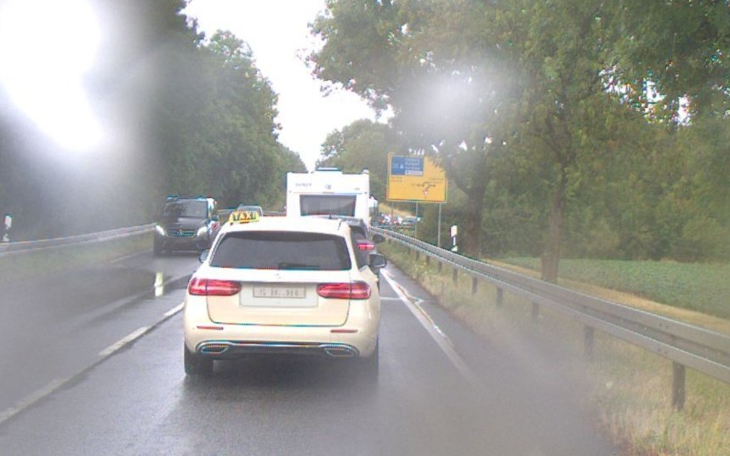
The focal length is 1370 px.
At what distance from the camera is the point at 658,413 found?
1051cm

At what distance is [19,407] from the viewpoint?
10863 millimetres

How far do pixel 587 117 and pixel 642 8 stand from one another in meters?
23.2

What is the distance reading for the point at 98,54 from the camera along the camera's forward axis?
46136mm

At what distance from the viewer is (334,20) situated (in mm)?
52105

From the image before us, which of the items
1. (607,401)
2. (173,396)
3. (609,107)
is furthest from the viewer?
(609,107)

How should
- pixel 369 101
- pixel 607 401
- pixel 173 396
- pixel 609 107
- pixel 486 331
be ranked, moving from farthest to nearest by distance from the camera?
pixel 369 101 > pixel 609 107 > pixel 486 331 > pixel 173 396 > pixel 607 401

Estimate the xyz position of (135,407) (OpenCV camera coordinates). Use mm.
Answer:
(-1882, 1397, 11276)

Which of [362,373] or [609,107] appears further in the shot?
[609,107]

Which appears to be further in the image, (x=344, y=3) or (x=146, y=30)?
(x=344, y=3)

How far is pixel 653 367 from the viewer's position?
14.6 m

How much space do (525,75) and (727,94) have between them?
16498 mm

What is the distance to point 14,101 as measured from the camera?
44.6 m

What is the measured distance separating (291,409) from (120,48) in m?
34.3

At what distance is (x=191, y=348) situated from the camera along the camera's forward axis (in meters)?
11.9

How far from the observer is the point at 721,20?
1411 centimetres

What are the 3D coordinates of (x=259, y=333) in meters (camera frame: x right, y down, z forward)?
(-0.92, 0.87, 11.92)

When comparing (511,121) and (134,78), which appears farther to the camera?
(134,78)

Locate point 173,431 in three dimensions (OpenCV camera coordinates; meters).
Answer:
(-1.37, 1.39, 9.83)

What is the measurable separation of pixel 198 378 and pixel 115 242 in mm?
37367

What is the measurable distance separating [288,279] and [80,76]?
118ft

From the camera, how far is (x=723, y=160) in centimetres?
2063

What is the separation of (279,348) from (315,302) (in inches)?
19.2
